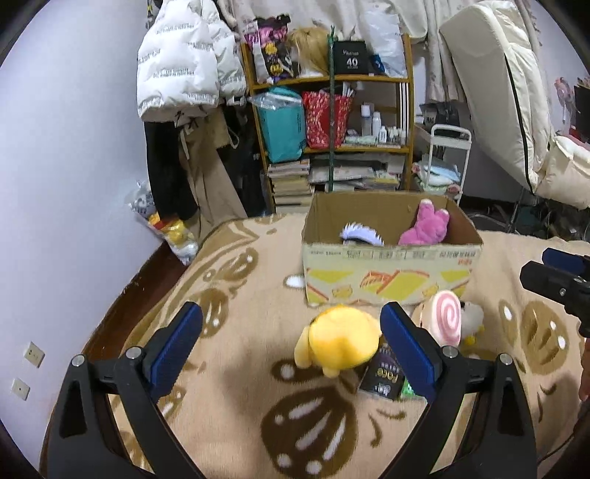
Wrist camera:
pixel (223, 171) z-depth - 96.9 cm
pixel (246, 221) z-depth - 57.0 cm
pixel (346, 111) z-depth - 83.8 cm
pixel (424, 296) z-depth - 27.7 cm
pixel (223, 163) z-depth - 95.6 cm
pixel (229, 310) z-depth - 33.7 cm
